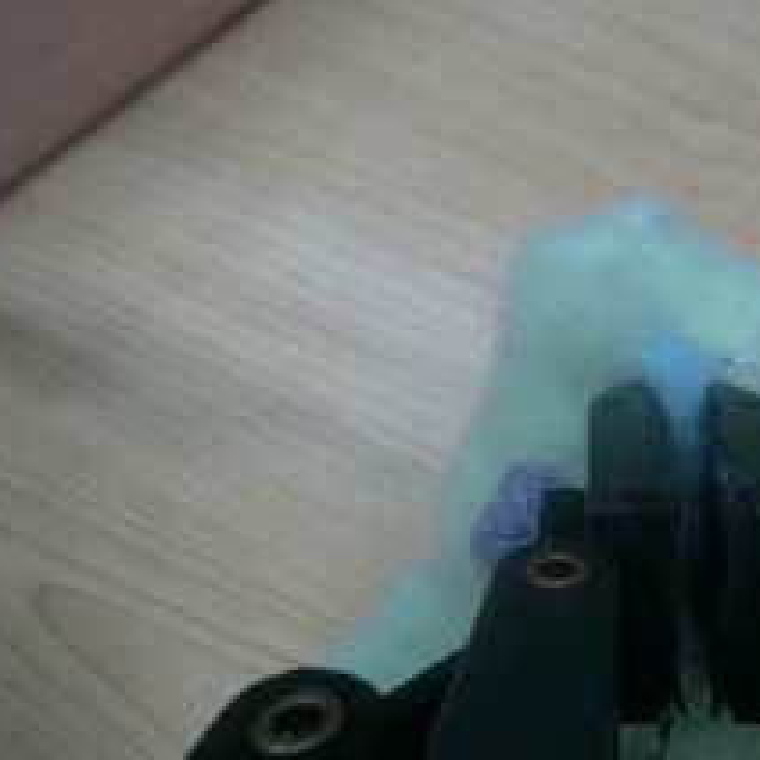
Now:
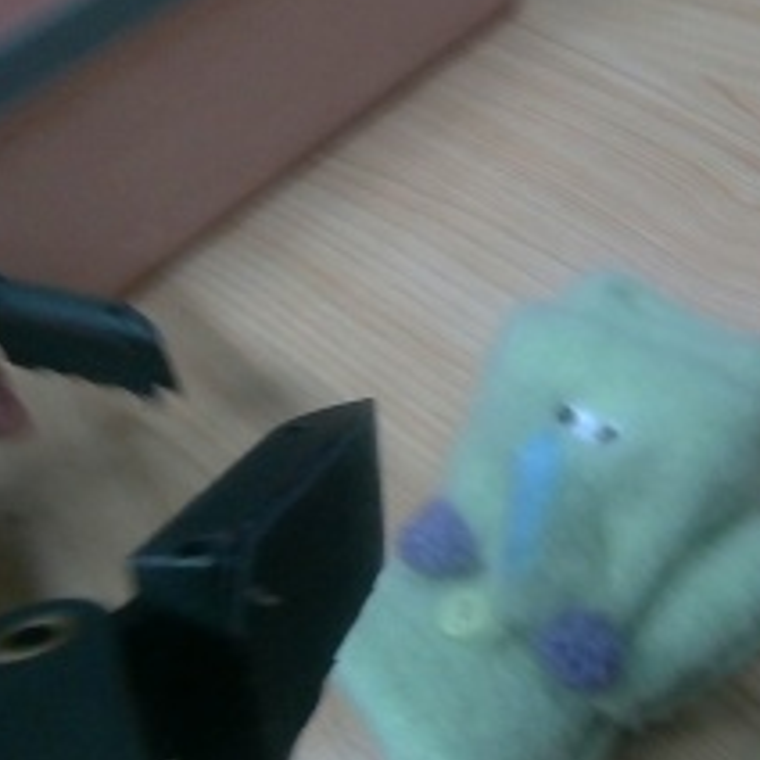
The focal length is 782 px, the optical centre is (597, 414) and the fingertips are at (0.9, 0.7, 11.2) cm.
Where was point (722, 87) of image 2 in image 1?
[636, 27]
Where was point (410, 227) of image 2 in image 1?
[282, 194]
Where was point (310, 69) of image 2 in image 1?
out of view
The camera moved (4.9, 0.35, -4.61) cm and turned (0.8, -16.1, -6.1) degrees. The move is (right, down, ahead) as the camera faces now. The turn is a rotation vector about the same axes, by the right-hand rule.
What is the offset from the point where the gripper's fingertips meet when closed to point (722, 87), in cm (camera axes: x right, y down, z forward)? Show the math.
Same point in image 1: (636, 27)
Lens distortion: small
Without the rotation = (636, 27) rotated by (-0.8, 16.1, 6.1) degrees = (908, 35)
Shift in x = 908 - 722 = 186 px
Pixels from centre = 908 - 597 = 311 px
Depth = (focal length × move right - pixels from centre × move ahead) / shift = (782 × 4.9 - 311 × (-4.61)) / 186 = (3831.8 - (-1433.71)) / 186 = 5265.51 / 186 = 28.3 cm
Right of the camera = (x - centre x) × depth / focal length = (722 - 597) × 28.3 / 782 = 4.5 cm
Down from the camera = (y - centre y) × depth / focal length = (87 - 414) × 28.3 / 782 = -11.8 cm
Offset = (right, down, depth) - fingertips = (4.5, -11.8, 28.3) - (0.9, 0.7, 11.2) = (3.6, -12.5, 17.1) cm
Between the fingers? no
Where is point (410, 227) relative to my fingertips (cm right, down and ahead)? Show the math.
Same point in image 1: (282, 194)
Lens distortion: small
Without the rotation = (282, 194) rotated by (-0.8, 16.1, 6.1) degrees = (540, 201)
Shift in x = 540 - 410 = 130 px
Pixels from centre = 540 - 597 = -57 px
Depth = (focal length × move right - pixels from centre × move ahead) / shift = (782 × 4.9 - (-57) × (-4.61)) / 130 = (3831.8 - 262.77) / 130 = 3569.03 / 130 = 27.5 cm
Right of the camera = (x - centre x) × depth / focal length = (410 - 597) × 27.5 / 782 = -6.6 cm
Down from the camera = (y - centre y) × depth / focal length = (227 - 414) × 27.5 / 782 = -6.6 cm
Offset = (right, down, depth) - fingertips = (-6.6, -6.6, 27.5) - (0.9, 0.7, 11.2) = (-7.5, -7.3, 16.3) cm
Between the fingers? no
